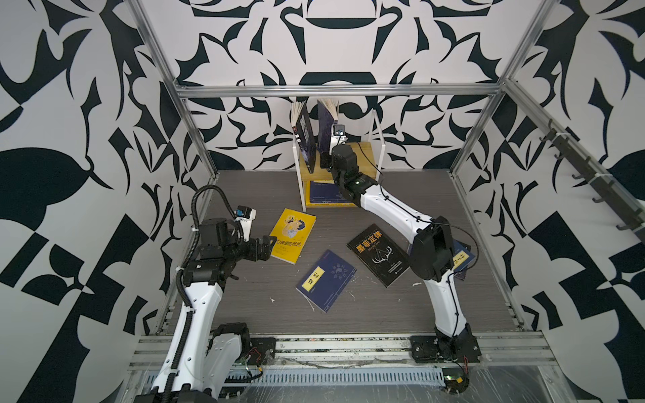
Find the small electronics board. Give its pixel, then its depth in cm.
(456, 381), 71.4 cm
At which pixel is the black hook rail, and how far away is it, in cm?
(567, 150), 66.4 cm
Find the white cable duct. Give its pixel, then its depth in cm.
(409, 376), 71.6 cm
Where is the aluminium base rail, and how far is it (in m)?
(520, 350), 0.774 m
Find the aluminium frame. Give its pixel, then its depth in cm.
(506, 89), 90.7 cm
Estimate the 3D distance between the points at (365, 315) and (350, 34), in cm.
91.7
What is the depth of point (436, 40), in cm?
84.4
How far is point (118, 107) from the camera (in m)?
0.71
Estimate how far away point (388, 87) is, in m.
0.97
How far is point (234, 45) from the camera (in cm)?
85.0
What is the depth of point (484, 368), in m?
0.72
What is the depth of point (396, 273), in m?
0.90
